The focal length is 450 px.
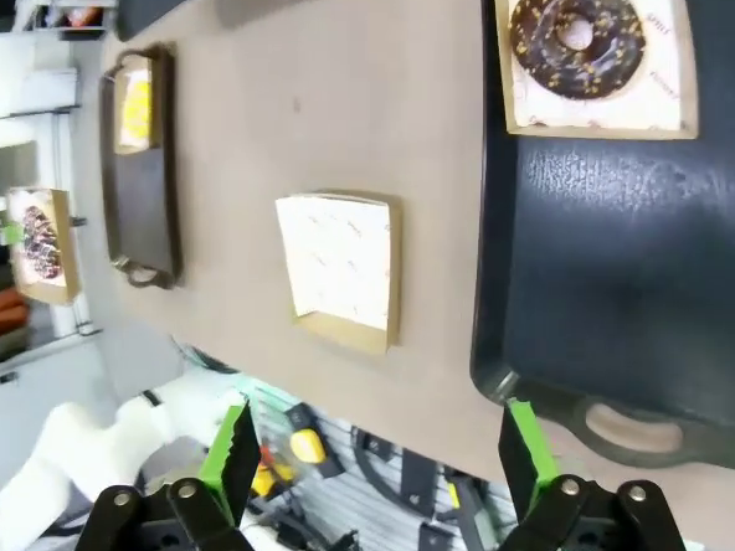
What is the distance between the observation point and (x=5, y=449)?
282.0 cm

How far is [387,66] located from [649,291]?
288 millimetres

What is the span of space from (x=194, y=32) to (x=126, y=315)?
292.1cm

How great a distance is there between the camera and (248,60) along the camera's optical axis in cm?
48.1

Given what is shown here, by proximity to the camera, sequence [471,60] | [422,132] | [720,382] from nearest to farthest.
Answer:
[720,382]
[471,60]
[422,132]

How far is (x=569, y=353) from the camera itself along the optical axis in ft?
1.083

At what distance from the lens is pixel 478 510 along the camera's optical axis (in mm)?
559

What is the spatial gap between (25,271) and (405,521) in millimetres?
716

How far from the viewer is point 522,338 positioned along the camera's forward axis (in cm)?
35.2

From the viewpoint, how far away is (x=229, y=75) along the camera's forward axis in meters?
0.506

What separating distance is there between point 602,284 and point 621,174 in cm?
8.2

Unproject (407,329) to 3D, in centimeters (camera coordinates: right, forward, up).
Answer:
(3.9, 42.9, -5.2)

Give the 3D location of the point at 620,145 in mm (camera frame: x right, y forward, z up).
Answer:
(176, 272, 92)

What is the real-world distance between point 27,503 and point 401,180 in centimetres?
72.2

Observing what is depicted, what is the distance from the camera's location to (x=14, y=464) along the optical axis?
2884 mm

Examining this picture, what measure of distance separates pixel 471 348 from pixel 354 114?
9.40 inches

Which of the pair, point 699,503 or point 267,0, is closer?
point 699,503

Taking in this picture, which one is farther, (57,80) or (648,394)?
(57,80)

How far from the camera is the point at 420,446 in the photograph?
451 mm

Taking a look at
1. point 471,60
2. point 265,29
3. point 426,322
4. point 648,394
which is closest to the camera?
point 648,394

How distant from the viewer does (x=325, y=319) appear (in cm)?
48.3

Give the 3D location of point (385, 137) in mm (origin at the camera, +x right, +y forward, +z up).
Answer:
(16, 395, 125)

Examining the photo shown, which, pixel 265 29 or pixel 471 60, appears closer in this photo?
pixel 471 60
